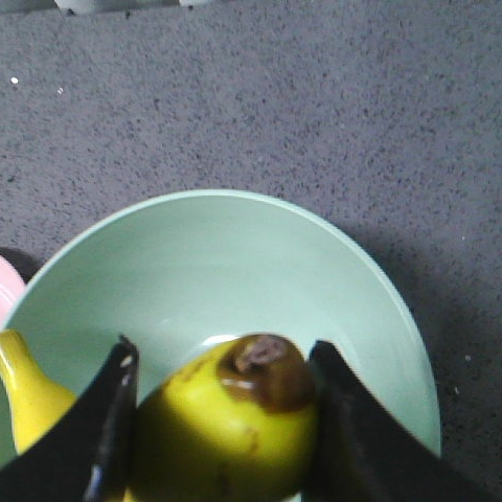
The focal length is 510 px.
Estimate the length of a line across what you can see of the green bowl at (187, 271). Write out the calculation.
True size ≈ 17.6 cm
Opposite edges: (39, 271), (419, 335)
Apparent size = √((419 - 39)² + (335 - 271)²) = 385 px
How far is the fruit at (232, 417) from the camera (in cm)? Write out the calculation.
True size ≈ 3.1 cm
Opposite edges: (136, 417), (316, 417)
Apparent size = 316 - 136 = 180 px
Depth = focal length × true size / apparent size = 510 × 3.1 / 180 = 8.8 cm
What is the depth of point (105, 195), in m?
0.39
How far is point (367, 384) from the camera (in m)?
0.23
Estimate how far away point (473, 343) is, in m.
0.27
